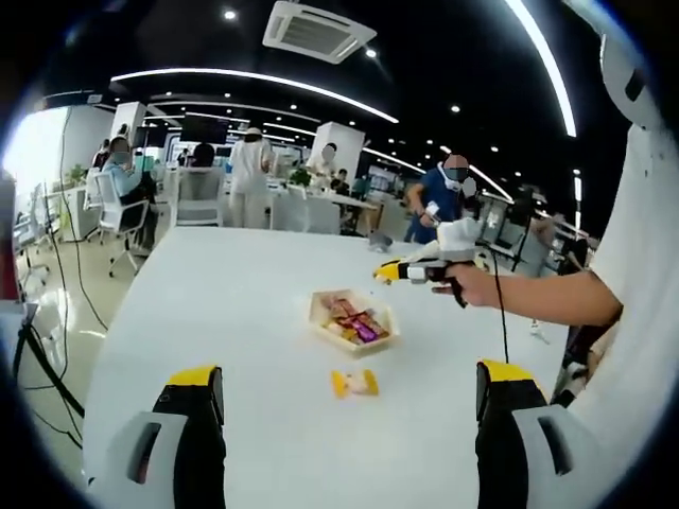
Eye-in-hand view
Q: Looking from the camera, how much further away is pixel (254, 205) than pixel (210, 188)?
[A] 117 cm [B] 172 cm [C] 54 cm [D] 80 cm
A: C
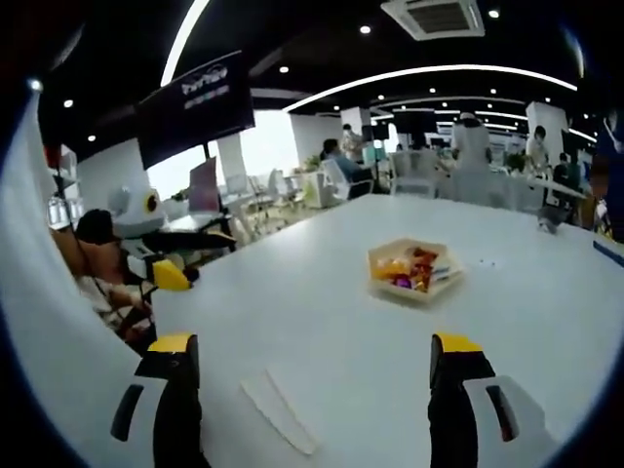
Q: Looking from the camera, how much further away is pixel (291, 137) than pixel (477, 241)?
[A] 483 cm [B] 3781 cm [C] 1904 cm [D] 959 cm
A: A
